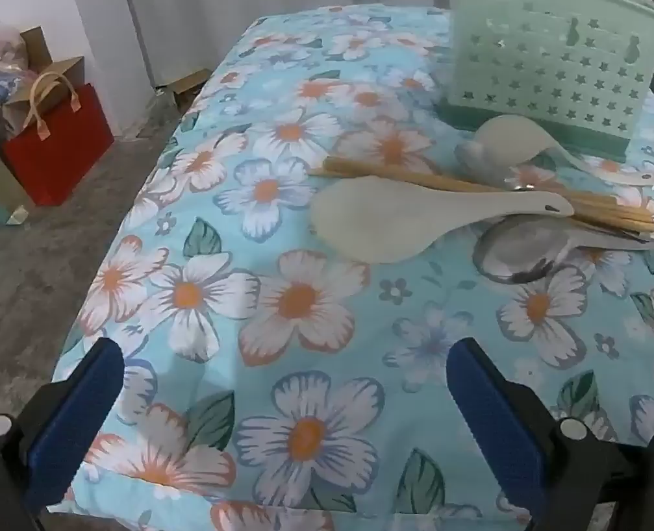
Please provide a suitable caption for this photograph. Kitchen utensils rest on a floral cloth before a robotic gripper.
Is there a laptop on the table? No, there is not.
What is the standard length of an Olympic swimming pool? An Olympic swimming pool is 50 metres long.
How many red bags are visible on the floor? One red bag
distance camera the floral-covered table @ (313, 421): 15.8 centimeters.
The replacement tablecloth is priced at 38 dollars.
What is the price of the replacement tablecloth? The replacement tablecloth costs 38 dollars.
